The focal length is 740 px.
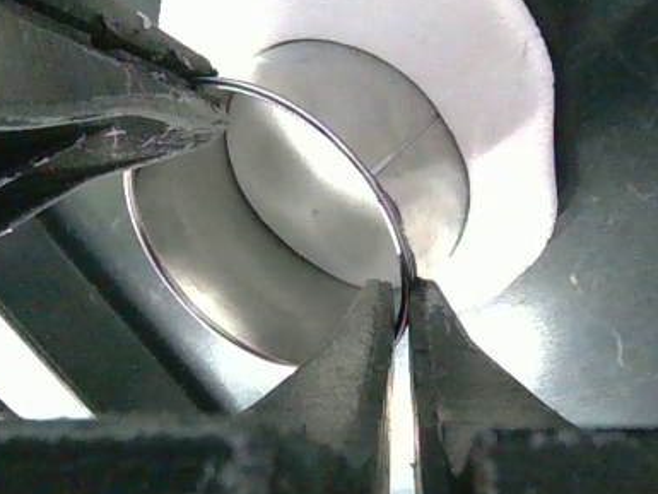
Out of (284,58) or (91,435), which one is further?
(284,58)

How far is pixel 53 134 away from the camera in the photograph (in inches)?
4.78

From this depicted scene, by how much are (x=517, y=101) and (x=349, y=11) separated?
39 mm

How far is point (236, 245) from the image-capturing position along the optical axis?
18.0 cm

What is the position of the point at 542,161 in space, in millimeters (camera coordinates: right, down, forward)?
(43, -17, 142)

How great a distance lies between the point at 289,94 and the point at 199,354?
0.136 meters

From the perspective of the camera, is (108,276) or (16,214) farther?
(108,276)

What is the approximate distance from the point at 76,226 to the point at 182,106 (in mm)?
133

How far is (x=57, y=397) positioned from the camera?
1.098ft

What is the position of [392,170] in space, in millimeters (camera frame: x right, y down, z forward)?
(12, -15, 139)

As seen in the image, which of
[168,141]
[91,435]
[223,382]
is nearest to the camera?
[91,435]

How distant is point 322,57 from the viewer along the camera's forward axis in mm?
149

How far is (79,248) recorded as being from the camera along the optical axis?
259 millimetres

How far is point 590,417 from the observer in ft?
0.582

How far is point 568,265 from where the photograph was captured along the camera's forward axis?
158 mm

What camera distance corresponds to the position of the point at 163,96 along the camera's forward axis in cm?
12.6

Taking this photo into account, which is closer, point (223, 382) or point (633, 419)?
point (633, 419)

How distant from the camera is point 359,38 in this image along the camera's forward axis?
0.149m

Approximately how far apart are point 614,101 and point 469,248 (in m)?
0.045

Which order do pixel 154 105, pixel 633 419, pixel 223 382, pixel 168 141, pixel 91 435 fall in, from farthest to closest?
1. pixel 223 382
2. pixel 633 419
3. pixel 168 141
4. pixel 154 105
5. pixel 91 435

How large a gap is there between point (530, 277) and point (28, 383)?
0.257 metres

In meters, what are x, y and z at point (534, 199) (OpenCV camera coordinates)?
(0.042, -0.010, 0.147)
